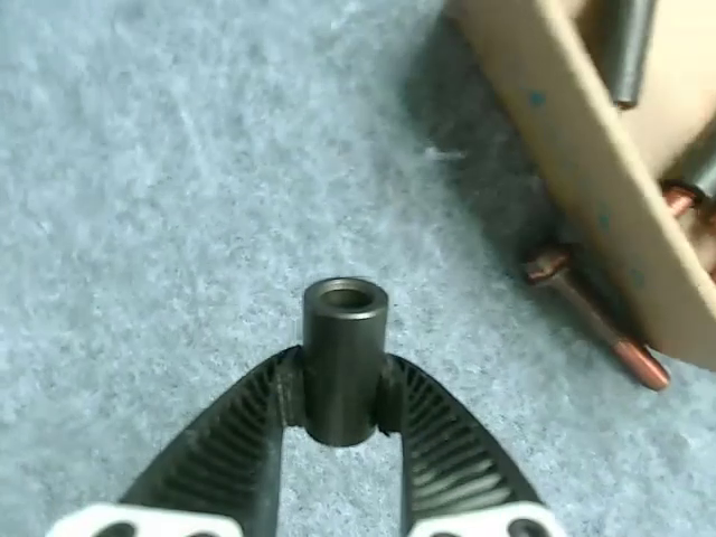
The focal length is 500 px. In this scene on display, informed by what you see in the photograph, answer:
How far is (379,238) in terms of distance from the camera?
182mm

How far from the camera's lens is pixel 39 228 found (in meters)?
0.17

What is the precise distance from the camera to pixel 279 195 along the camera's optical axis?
0.583 feet

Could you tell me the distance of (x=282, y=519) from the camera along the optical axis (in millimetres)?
187

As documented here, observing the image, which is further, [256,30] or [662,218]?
[256,30]

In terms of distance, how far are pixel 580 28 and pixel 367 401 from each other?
0.491 feet

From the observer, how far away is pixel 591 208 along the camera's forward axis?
0.539 ft

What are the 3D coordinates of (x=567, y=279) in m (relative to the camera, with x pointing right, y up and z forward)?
(0.069, -0.004, 0.177)

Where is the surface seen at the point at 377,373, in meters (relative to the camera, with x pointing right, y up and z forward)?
(0.001, -0.023, 0.112)

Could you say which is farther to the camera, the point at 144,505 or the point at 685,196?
the point at 685,196

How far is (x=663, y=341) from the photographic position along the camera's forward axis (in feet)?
0.58

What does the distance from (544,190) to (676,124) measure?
2.09 inches

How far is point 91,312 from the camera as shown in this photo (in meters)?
0.18

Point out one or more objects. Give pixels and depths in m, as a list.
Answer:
- dark sleeve [345,337]: 0.104 m

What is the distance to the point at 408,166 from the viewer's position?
0.590ft

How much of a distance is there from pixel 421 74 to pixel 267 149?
0.06m

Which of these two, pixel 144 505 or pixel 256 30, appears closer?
pixel 144 505

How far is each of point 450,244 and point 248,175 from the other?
0.08 meters
